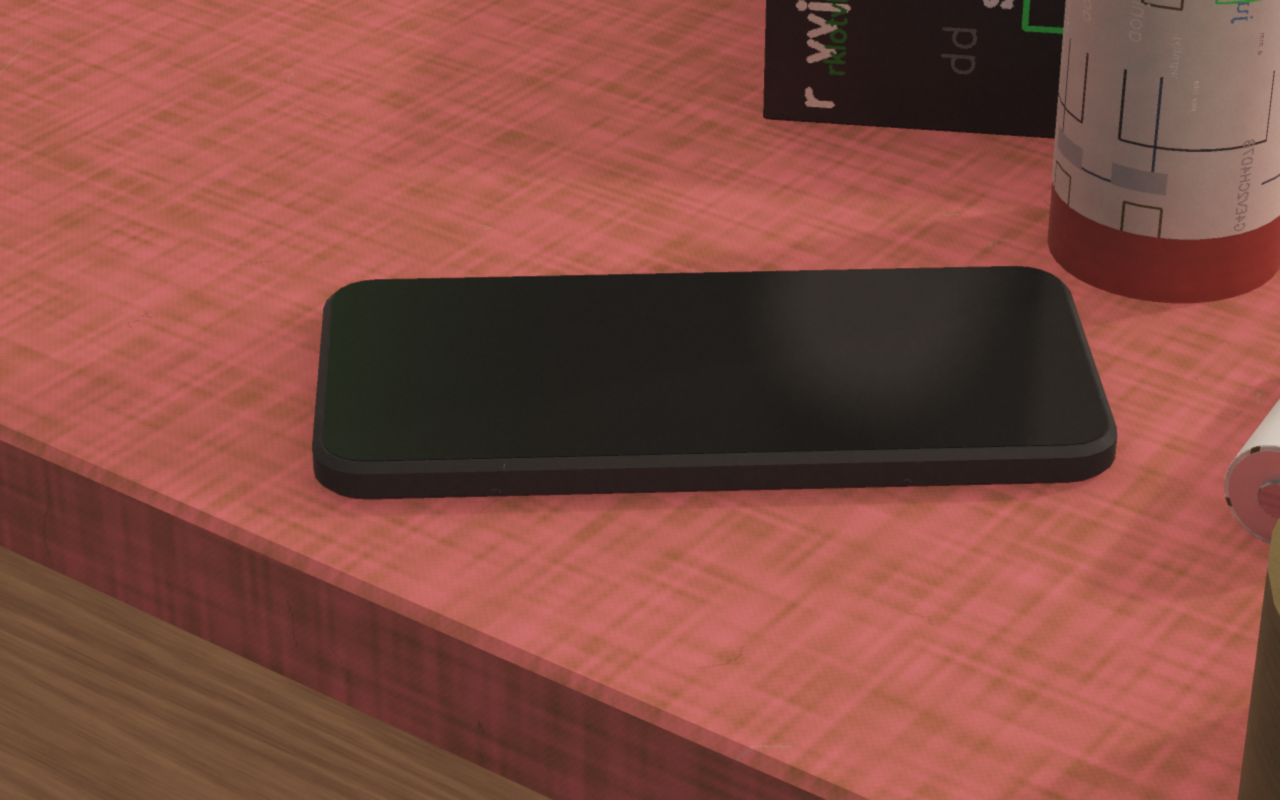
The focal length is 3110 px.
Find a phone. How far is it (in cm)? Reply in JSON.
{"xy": [706, 383], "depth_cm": 59.6}
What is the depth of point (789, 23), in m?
0.699
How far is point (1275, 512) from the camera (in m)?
0.558
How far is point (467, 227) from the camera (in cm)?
66.8
